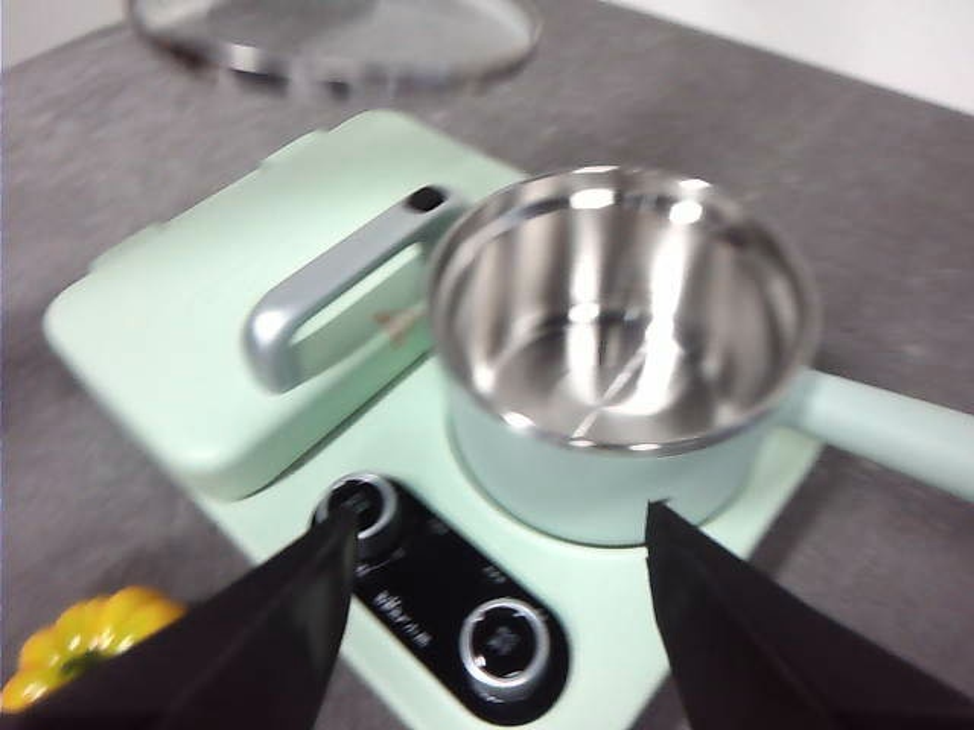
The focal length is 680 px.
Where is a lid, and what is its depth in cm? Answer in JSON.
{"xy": [326, 61], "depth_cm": 28.8}
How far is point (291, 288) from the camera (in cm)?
31.2
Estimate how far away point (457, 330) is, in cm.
30.4
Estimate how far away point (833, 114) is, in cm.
60.1
